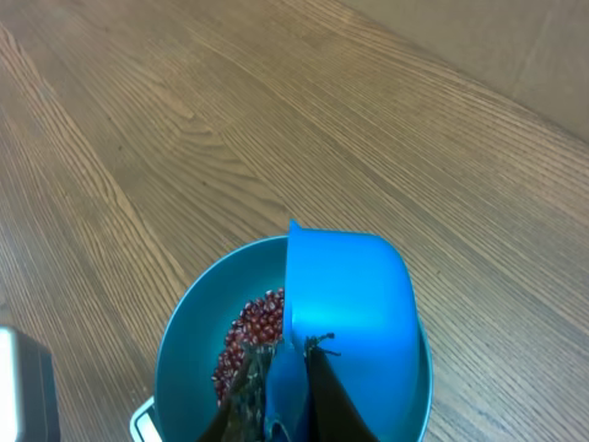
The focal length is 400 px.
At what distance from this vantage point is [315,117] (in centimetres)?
45.4

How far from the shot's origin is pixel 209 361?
11.59 inches

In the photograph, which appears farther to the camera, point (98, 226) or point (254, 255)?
point (98, 226)

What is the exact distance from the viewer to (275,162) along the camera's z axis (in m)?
0.435

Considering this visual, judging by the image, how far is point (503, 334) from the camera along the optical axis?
0.314m

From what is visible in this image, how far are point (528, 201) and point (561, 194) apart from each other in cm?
3.0

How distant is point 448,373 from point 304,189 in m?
0.213

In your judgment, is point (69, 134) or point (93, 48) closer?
point (69, 134)

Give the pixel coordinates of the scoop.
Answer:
(352, 306)

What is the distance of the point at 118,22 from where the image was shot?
2.029 ft

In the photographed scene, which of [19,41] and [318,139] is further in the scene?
[19,41]

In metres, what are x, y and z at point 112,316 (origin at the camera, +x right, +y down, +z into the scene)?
(-0.176, 0.092, 0.386)

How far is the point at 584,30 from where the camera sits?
318 millimetres

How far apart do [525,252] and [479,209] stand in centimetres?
5.4

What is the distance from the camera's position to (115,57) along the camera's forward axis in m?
0.577

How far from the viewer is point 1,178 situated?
1.656 feet

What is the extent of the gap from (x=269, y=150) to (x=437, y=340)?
0.258 metres

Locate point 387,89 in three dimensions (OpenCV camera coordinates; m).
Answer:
(0.106, -0.151, 0.454)
